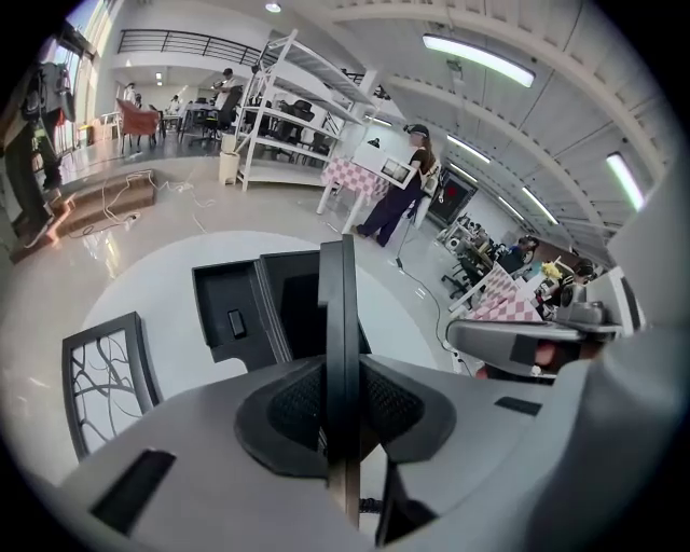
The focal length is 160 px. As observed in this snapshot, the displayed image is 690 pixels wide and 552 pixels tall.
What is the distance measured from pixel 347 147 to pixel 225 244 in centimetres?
349.7

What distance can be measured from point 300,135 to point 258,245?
10.505 ft

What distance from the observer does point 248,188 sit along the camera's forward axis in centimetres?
180.6

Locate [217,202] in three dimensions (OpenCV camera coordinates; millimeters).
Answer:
(-1258, -784, 1349)

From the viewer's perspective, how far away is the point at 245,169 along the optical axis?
1556 millimetres

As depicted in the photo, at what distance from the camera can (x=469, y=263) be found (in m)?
2.08

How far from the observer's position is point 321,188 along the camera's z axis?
2953 mm

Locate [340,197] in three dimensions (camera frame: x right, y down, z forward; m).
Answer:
(0.008, -1.576, 2.985)

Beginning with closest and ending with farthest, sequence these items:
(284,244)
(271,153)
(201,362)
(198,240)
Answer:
(201,362), (198,240), (284,244), (271,153)

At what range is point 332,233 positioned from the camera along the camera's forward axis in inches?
72.95

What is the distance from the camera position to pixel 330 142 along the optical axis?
10.293ft

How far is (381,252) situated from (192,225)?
200.9 centimetres

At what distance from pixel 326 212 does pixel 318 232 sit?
0.61m

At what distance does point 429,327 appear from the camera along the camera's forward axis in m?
1.45

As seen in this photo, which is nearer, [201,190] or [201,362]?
[201,362]

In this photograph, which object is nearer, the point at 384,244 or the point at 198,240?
the point at 198,240

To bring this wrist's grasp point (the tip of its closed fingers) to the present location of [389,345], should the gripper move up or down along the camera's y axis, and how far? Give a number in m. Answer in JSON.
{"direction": "down", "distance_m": 0.053}

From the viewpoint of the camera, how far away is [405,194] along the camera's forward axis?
1614 millimetres

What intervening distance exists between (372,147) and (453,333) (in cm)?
186.5

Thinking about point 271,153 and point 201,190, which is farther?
point 271,153

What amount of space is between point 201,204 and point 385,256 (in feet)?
7.04

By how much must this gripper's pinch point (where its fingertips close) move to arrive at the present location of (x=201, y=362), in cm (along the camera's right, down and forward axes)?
(-14.4, 3.0, 1.0)

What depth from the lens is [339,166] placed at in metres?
1.60

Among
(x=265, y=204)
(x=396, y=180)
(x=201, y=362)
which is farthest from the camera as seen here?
(x=265, y=204)

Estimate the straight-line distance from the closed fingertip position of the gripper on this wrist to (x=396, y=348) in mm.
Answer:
164

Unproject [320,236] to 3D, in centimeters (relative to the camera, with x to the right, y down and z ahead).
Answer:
(-20.2, -44.3, 169.0)

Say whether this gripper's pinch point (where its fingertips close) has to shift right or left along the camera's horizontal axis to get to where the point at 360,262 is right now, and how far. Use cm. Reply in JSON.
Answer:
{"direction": "right", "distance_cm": 20.8}
